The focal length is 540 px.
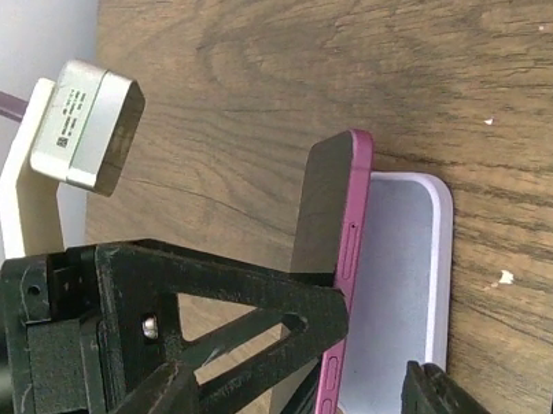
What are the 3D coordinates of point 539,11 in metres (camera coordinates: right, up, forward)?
(0.090, 0.067, 0.178)

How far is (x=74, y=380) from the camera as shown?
0.15m

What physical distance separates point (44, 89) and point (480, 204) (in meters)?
0.16

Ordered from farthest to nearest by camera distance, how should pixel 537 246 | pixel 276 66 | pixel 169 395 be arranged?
pixel 276 66 → pixel 537 246 → pixel 169 395

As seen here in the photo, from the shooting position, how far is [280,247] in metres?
0.29

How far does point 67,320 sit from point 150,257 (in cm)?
3.0

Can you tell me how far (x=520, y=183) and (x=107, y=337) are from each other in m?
0.14

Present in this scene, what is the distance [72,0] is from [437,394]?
0.59 metres

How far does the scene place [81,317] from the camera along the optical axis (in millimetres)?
154

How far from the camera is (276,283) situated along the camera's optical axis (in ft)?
0.55

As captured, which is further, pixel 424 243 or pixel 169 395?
pixel 424 243

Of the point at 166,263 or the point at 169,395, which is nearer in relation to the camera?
the point at 169,395

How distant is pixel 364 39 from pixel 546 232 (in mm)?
119

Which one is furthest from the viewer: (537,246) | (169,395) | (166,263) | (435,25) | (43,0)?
(43,0)

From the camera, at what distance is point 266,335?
0.31 meters

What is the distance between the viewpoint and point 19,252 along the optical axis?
17.6cm

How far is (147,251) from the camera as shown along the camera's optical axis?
153 millimetres

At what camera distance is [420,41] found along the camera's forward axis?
0.22m

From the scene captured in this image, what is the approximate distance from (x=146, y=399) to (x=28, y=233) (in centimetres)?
12.2

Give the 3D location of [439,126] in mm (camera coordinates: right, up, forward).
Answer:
(65, 32, 212)

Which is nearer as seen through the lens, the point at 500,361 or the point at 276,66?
the point at 500,361

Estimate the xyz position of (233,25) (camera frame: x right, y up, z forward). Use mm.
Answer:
(-26, 111, 327)

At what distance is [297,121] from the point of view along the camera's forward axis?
28.2cm
